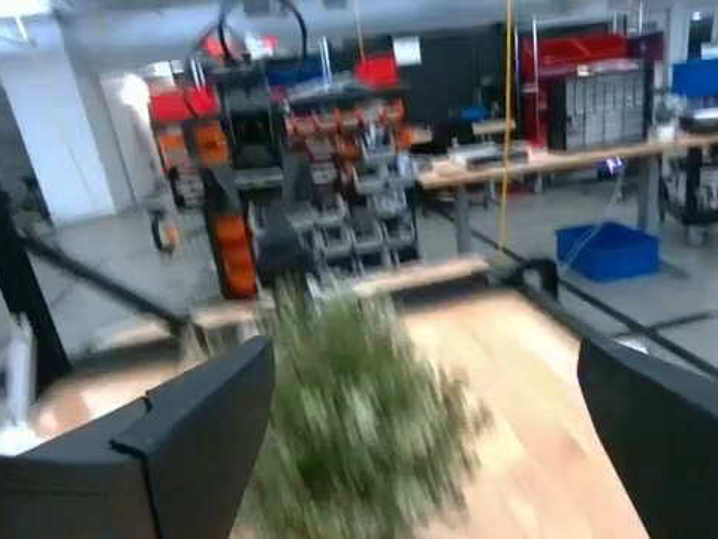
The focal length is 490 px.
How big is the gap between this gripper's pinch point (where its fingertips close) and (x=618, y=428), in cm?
4.1

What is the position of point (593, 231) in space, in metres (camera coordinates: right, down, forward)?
(1.658, -0.270, 3.343)

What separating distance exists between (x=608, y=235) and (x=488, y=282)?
2.975 m

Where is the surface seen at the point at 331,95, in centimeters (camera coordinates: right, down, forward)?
(-13.7, -88.3, 245.5)

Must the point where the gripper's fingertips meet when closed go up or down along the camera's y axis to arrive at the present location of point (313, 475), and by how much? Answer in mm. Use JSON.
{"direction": "down", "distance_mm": 94}

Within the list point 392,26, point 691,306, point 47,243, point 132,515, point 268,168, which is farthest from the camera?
point 392,26

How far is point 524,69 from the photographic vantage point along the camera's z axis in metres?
5.279

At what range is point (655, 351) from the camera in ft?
7.066

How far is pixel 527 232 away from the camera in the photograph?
13.263 feet

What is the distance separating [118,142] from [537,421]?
227.03 inches

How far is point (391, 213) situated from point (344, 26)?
3.409 metres

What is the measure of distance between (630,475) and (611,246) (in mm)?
3647

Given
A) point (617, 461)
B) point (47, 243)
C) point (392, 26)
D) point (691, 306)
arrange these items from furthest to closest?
point (392, 26)
point (691, 306)
point (47, 243)
point (617, 461)

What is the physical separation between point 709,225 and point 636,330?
5.659ft

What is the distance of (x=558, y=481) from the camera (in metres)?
0.417

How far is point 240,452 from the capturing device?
8.7cm

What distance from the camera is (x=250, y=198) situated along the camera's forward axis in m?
0.534

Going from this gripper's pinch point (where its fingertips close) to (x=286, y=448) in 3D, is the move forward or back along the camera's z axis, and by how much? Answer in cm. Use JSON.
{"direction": "forward", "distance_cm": 15.4}

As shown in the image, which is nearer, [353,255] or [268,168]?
[268,168]

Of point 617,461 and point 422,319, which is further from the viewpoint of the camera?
point 422,319

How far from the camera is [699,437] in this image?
0.068 m

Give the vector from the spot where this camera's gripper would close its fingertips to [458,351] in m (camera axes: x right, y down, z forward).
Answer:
(0.123, 0.093, 0.553)

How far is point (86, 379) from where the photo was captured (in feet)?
2.446

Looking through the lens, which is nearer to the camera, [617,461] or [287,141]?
[617,461]

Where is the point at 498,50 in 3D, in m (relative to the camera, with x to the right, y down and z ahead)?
(1.469, -2.295, 4.994)

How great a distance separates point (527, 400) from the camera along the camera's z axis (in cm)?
53.2

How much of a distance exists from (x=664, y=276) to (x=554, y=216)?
1547 millimetres
